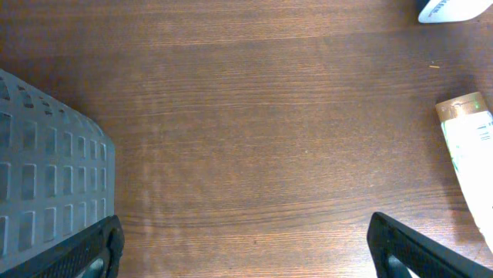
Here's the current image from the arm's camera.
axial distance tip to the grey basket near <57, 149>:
12.4 cm
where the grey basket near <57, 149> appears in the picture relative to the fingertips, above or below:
Above
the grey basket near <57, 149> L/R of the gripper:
Left
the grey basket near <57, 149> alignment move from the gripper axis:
16.9 cm to the left; 3.3 cm down
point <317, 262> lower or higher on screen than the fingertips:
Lower
